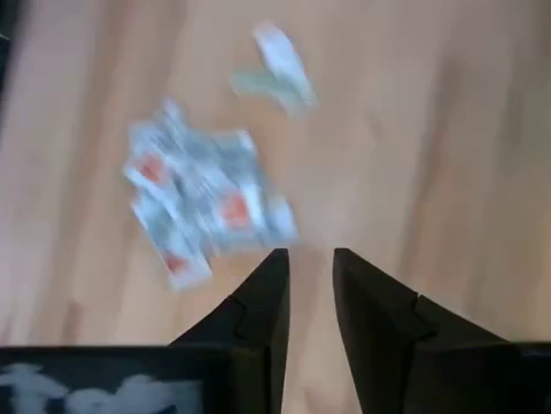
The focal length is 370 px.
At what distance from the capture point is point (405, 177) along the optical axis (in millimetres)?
229

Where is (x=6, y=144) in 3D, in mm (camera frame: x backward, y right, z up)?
(-294, -210, 49)

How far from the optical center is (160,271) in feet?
0.861

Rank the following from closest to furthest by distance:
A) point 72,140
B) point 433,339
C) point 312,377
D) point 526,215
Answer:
point 433,339 < point 526,215 < point 312,377 < point 72,140

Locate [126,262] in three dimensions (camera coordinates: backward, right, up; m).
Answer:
(-0.269, -0.106, -0.040)

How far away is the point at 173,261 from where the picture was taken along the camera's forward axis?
0.251m

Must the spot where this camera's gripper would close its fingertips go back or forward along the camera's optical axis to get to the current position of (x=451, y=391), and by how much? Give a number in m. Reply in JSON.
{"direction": "back", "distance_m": 0.062}

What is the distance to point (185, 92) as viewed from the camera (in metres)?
0.263

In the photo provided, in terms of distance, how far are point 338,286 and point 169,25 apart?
0.804 ft

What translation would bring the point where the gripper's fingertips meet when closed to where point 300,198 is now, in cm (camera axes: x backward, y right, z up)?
(-13.4, 0.3, 2.4)

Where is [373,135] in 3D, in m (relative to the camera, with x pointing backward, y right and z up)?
(-0.234, 0.062, 0.045)

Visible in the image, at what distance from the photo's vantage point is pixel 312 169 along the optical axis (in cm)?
24.2

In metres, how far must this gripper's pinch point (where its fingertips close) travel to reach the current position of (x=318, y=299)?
0.136

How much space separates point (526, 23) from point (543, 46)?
0.056 ft

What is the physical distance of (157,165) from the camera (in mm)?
259

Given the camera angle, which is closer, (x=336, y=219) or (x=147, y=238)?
(x=336, y=219)

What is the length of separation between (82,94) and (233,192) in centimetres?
14.6

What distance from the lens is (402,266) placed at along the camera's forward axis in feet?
0.747

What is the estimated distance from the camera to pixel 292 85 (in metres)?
0.246

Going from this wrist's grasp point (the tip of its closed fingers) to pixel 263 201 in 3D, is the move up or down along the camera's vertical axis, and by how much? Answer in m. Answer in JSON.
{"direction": "up", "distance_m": 0.021}

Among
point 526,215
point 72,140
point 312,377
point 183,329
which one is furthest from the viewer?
point 72,140

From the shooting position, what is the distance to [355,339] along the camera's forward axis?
0.279ft

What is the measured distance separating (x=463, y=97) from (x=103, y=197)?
251 millimetres

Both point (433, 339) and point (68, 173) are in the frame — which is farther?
point (68, 173)

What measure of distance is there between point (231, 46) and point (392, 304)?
0.763 feet

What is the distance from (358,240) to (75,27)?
263mm
